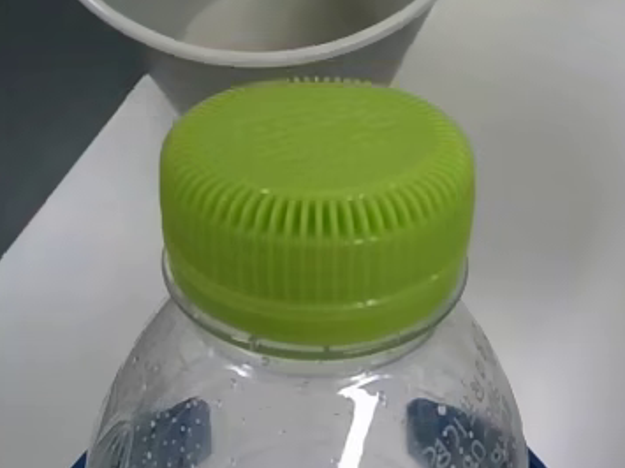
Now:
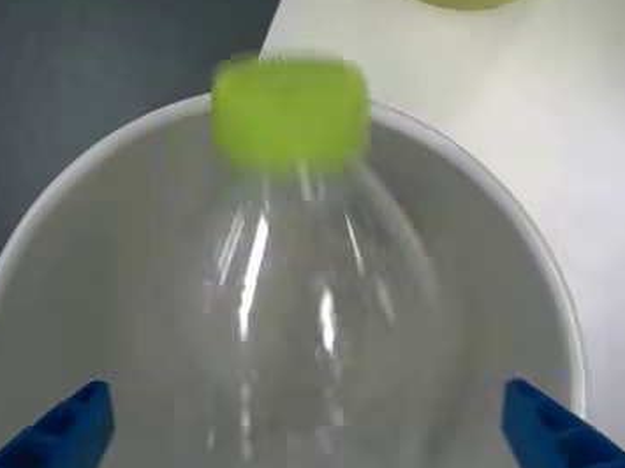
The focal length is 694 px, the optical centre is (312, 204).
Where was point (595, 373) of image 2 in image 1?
[529, 186]
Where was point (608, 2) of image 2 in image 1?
out of view
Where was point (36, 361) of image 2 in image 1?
out of view
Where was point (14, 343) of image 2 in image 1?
out of view
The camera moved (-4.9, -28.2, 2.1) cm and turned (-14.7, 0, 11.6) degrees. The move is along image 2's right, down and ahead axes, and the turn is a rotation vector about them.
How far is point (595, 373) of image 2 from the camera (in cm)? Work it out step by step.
Match in image 1: (529, 186)
Lens distortion: small
Without the rotation = (529, 186) rotated by (14.7, 0, -11.6) degrees = (513, -43)
Parallax in y = -43 - 373 = -416 px
Pixels from centre = -43 - 204 = -247 px
Depth = (focal length × move down - pixels from centre × move ahead) / parallax = (694 × (-28.2) - (-247) × 2.1) / (-416) = (-19570.8 - (-518.7)) / (-416) = -19052.1 / (-416) = 45.8 cm
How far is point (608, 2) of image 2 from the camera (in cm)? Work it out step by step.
Match in image 1: out of view, so can't triangulate
Estimated depth ≈ 45.5 cm
